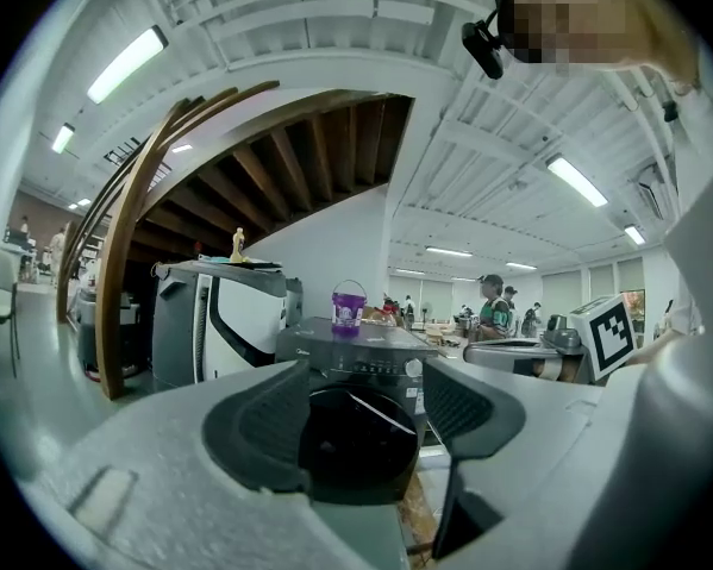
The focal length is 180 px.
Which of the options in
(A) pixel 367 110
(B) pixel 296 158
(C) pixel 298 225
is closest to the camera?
(A) pixel 367 110

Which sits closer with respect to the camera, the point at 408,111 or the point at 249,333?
the point at 249,333

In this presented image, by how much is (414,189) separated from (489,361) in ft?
9.059

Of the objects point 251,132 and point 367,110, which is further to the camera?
point 367,110

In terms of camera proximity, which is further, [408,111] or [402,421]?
[408,111]

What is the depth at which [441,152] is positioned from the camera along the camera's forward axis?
1.568 m

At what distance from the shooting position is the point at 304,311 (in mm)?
2064

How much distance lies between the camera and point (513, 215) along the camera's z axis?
7.639ft

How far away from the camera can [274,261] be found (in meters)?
2.043

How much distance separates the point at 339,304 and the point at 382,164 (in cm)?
189.7

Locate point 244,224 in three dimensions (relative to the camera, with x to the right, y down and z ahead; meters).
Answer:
(-1.270, -0.670, 1.783)

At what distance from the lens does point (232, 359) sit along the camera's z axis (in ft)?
2.296

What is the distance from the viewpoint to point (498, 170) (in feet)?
5.061

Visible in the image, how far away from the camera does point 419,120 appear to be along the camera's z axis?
1034 millimetres

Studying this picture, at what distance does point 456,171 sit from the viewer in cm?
180.2

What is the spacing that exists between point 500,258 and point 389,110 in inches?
187.82

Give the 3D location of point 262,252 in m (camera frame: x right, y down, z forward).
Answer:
(-1.151, -0.382, 2.035)

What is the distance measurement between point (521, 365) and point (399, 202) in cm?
261.5

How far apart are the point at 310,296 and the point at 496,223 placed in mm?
3501

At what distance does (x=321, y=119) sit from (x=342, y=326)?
55.74 inches

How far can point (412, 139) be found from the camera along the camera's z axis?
4.086ft

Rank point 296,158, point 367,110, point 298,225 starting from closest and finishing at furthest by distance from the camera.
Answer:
point 367,110 → point 296,158 → point 298,225

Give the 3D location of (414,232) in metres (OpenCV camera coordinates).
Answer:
(1.318, -1.183, 3.821)
